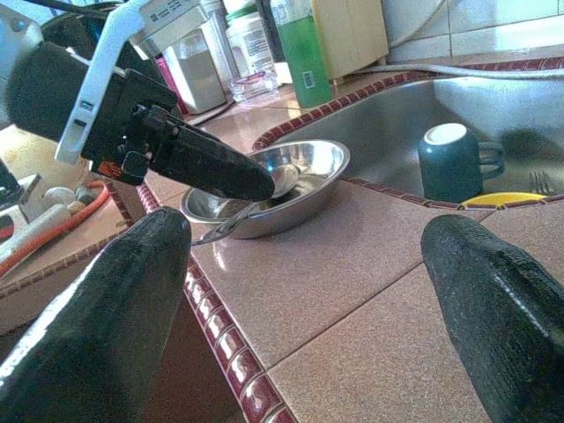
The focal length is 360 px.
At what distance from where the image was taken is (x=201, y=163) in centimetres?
22.2

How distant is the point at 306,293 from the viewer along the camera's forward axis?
19.5 cm

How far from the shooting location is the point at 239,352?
174 millimetres

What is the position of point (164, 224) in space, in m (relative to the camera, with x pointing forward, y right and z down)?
(0.085, -0.028, 0.004)

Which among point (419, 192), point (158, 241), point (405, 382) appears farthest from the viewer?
point (419, 192)

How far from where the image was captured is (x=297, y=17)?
0.53 metres

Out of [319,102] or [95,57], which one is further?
[319,102]

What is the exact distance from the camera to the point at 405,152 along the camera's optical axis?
1.995ft

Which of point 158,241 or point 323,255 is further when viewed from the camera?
point 323,255

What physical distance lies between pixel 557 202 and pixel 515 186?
324 mm

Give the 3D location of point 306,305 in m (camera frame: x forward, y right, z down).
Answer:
(0.187, 0.014, 0.052)

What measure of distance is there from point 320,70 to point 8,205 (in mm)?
632

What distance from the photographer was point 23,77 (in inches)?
6.70

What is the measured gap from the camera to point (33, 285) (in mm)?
594

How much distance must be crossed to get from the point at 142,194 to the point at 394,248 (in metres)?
0.35

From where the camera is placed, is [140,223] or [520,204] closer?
[140,223]

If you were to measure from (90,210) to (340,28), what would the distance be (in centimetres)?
63.9

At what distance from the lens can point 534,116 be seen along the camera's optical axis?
447 millimetres

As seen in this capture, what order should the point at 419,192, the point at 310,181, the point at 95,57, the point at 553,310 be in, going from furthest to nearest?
the point at 419,192 > the point at 310,181 > the point at 95,57 > the point at 553,310

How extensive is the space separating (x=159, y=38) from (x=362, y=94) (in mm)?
458

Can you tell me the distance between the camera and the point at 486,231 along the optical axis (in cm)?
8.2

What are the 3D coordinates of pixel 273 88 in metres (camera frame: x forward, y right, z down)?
(0.788, -0.015, -0.262)
